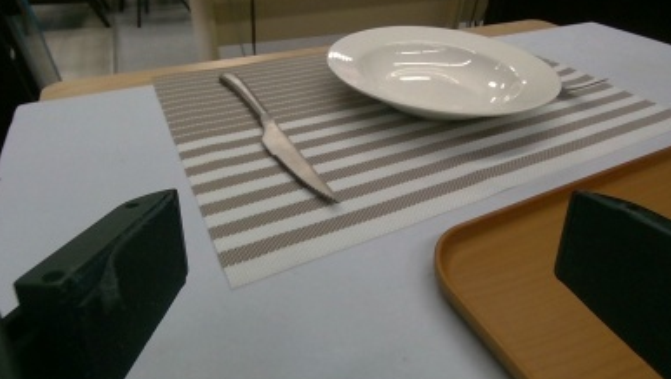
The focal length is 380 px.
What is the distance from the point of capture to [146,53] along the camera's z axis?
237.3 cm

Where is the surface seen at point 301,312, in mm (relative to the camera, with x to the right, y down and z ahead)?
(-17, 60, 184)

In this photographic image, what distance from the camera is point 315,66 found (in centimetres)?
43.1

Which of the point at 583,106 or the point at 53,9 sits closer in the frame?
the point at 583,106

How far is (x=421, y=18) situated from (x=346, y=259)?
6.089 ft

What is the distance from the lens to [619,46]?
0.538 meters

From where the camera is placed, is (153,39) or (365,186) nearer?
(365,186)

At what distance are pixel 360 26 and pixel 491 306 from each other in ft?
5.590

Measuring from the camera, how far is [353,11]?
1644mm

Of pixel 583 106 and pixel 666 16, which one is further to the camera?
pixel 666 16

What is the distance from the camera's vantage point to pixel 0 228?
0.216m

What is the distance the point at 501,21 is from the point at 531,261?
61.71 inches

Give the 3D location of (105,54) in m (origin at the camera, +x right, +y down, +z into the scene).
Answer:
(-1.445, -0.846, 2.328)

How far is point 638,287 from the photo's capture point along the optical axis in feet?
0.243

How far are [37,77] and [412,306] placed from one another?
148.6cm

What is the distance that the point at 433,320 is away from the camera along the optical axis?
18.3cm

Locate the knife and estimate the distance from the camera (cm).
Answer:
(279,141), 29.5 cm

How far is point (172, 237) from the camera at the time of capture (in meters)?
0.085
